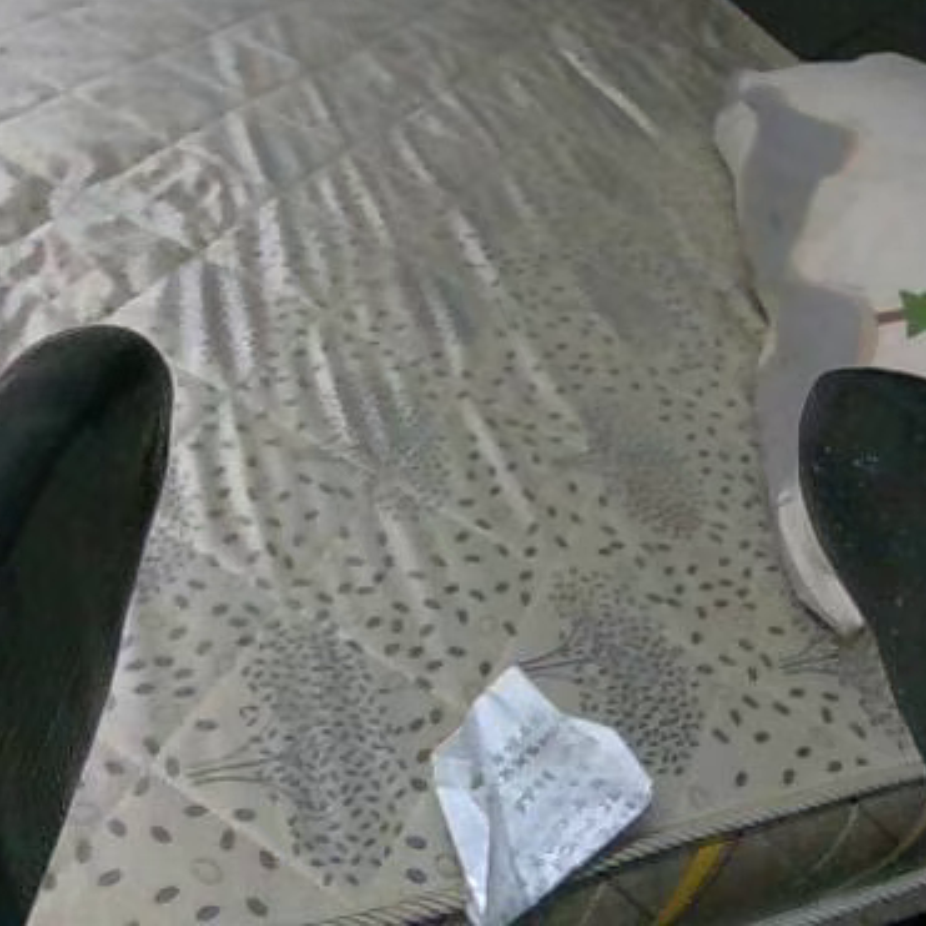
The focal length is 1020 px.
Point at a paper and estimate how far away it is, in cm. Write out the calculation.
Position in the image: (537, 787)
Opposite edges: (458, 729), (578, 866)
Apparent size = √((578 − 458)² + (866 − 729)²) = 182 px
Physical size ≈ 7.0 cm
Depth = focal length × physical size ÷ apparent size = 1020 × 7.0 ÷ 182 = 39.2 cm
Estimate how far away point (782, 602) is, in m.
0.548
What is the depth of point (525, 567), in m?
0.523
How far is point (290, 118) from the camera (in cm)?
80.4
